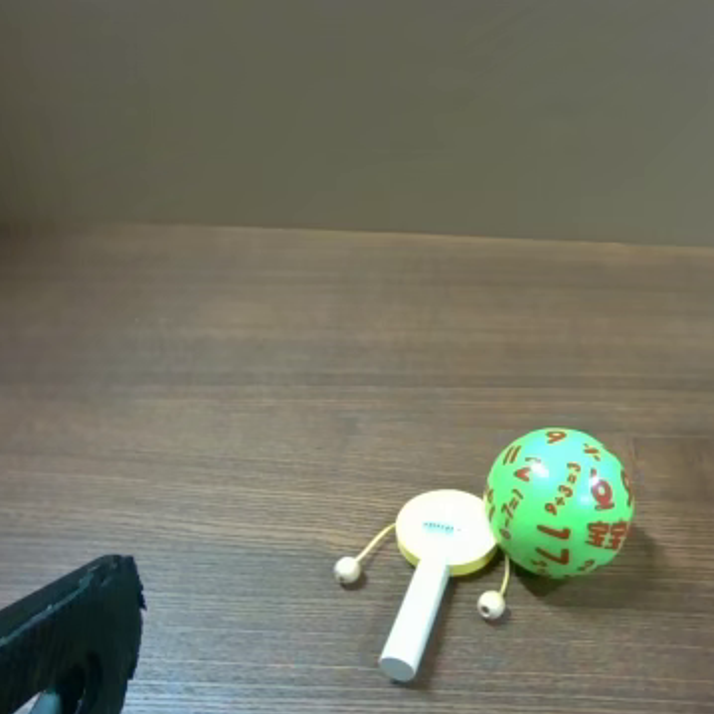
1. Reading the camera's view from left to right, is the gripper reached before the green ball near [559, 504]?
(A) no (B) yes
B
2. Suppose the picture is mirrored left-to-right. Is the small yellow rattle drum near [438, 547] then to the right or left of the green ball near [559, 504]?
(A) right (B) left
A
